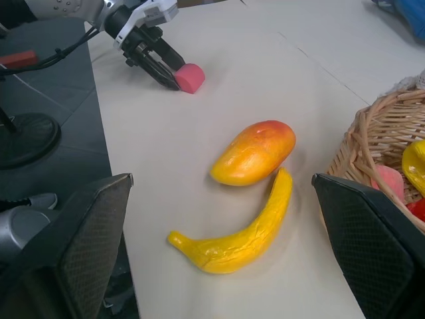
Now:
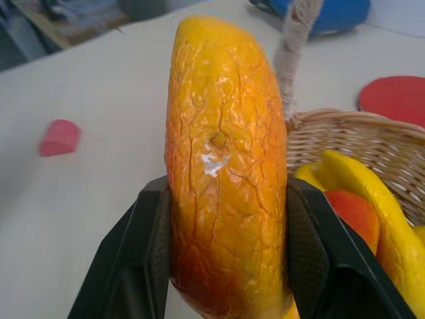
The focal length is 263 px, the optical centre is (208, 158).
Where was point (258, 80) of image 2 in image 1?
moved
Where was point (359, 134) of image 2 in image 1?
out of view
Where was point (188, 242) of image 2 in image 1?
moved
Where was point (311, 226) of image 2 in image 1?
on the gripper
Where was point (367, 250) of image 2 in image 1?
on the gripper
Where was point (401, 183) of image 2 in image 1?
out of view
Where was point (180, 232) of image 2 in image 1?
moved
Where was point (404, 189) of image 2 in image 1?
out of view
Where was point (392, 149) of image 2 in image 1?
out of view
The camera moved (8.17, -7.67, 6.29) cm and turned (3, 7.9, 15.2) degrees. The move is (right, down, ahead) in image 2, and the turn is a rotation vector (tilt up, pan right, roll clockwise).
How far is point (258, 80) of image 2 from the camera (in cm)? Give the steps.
Same point in image 1: it moved, so can't triangulate
Depth ≈ 8.4 cm
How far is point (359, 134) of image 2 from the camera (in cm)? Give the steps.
Same point in image 1: out of view, so can't triangulate
Depth ≈ 24.0 cm
